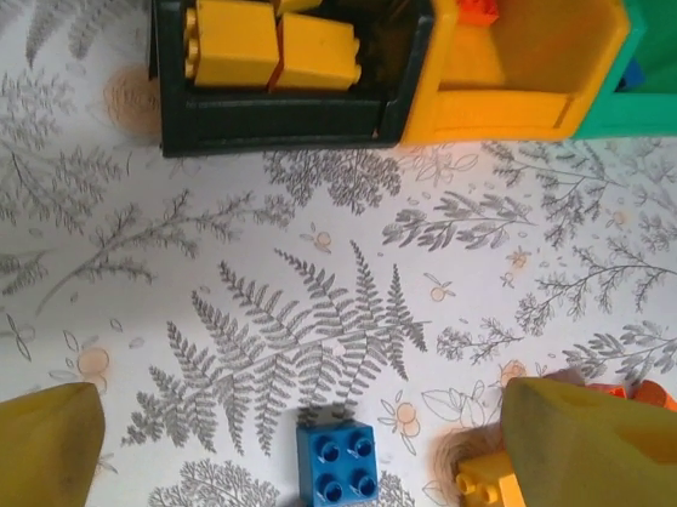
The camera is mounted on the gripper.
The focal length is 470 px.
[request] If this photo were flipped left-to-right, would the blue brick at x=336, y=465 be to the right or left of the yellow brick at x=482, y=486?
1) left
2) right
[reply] 2
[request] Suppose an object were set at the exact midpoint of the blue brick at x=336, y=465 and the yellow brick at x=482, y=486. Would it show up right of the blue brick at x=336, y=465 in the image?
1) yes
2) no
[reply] 1
